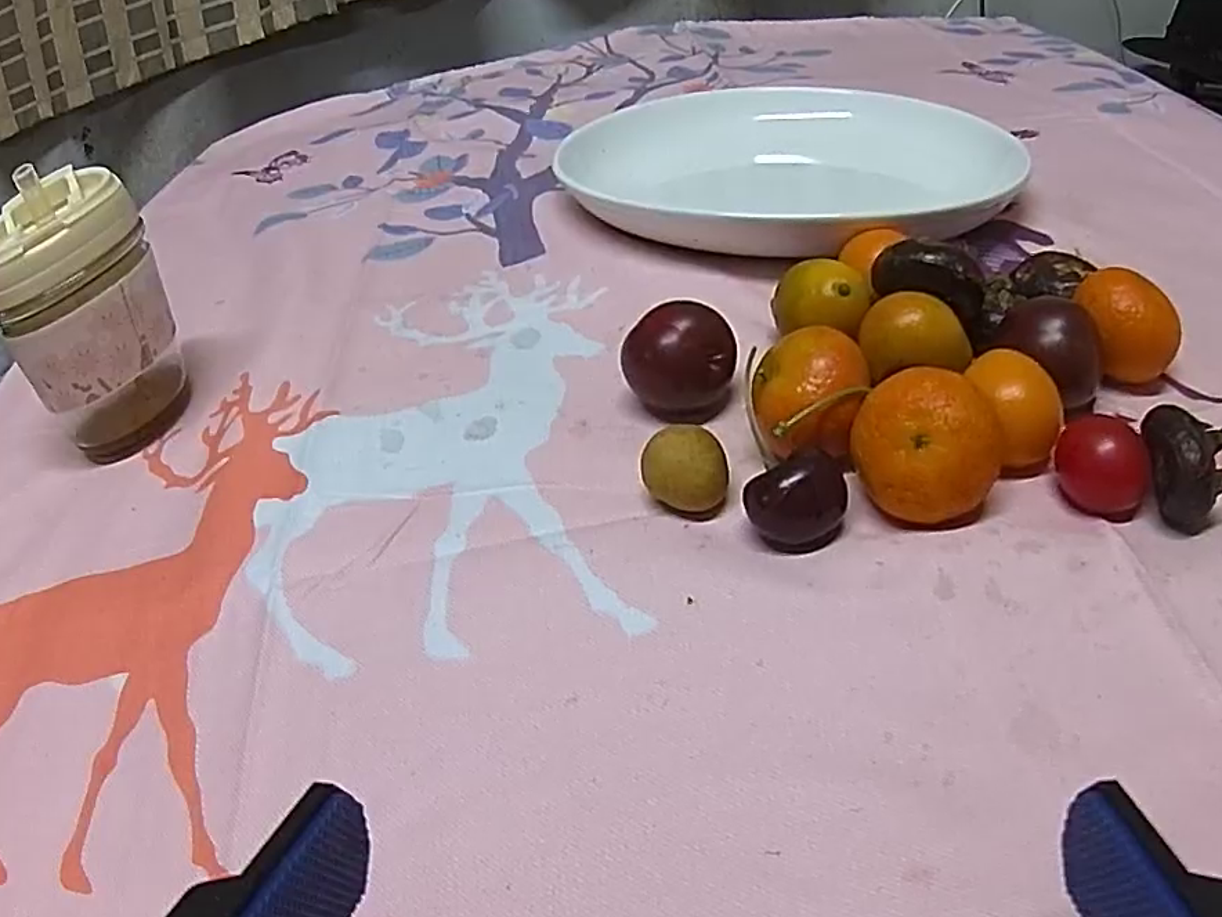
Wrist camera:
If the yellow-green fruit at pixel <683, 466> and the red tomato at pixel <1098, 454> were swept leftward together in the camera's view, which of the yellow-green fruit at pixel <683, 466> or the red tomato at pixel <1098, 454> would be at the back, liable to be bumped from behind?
the red tomato
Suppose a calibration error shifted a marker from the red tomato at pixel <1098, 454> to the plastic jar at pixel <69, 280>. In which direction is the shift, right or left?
left
